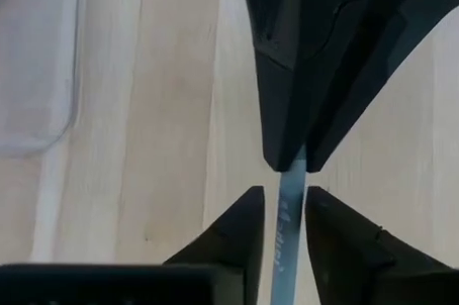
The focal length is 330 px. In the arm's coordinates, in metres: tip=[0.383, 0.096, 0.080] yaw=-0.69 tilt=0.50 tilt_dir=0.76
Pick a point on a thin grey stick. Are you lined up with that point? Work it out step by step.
Thin grey stick: at (286, 234)
Where the gripper would land: (286, 203)
Error right in the image ≈ -0.001 m
Error up in the image ≈ -0.010 m
Image right, in the arm's axes = (cos(yaw), sin(yaw)) = (cos(-0.69), sin(-0.69)) = (0.771, -0.637)
Image up, in the arm's axes = (-sin(yaw), cos(yaw)) = (0.637, 0.771)
Move = error right * image right + error up * image up = -0.001 * (0.771, -0.637) + (-0.010) * (0.637, 0.771) = (-0.007, -0.007) m
Target = tip + move = (0.383, 0.096) + (-0.007, -0.007) = (0.376, 0.089) m
Distance to move = sqrt((-0.007)^2 + (-0.007)^2) = 0.010 m
Lined up (within 0.02 m)? 0.010 < 0.02, so yes
